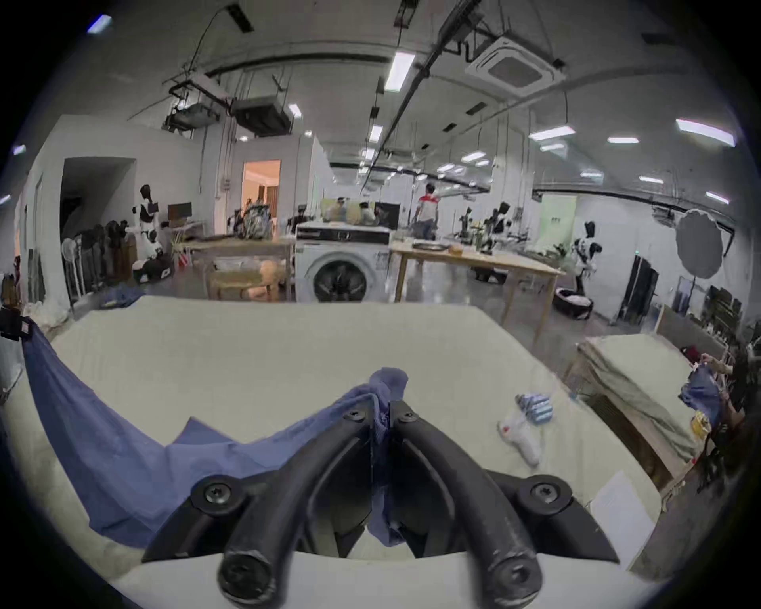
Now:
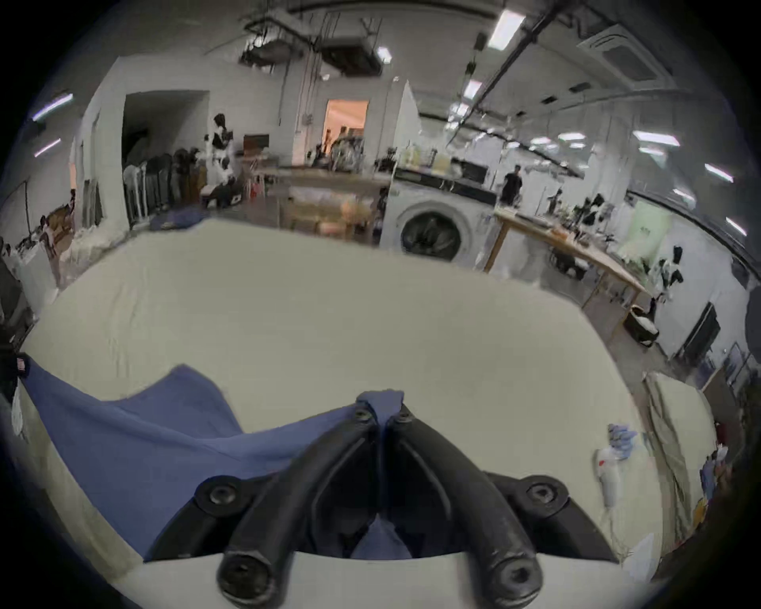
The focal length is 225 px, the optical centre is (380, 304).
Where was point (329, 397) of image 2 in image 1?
[247, 415]
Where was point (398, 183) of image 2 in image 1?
[301, 242]
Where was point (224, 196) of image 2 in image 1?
[154, 270]
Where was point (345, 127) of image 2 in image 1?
[263, 187]
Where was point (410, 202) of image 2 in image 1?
[314, 256]
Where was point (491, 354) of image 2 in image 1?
[377, 366]
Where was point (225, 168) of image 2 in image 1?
[153, 241]
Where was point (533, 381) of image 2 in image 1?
[420, 378]
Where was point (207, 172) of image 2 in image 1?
[136, 246]
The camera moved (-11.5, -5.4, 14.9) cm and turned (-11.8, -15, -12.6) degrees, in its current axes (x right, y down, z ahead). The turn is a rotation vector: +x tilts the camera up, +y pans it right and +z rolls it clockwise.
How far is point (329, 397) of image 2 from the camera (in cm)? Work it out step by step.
Same point in image 1: (247, 415)
Lens distortion: too large to triangulate
Depth ≈ 31.4 cm
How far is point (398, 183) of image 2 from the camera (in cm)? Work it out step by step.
Same point in image 1: (301, 242)
Lens distortion: too large to triangulate
Depth ≈ 108.2 cm
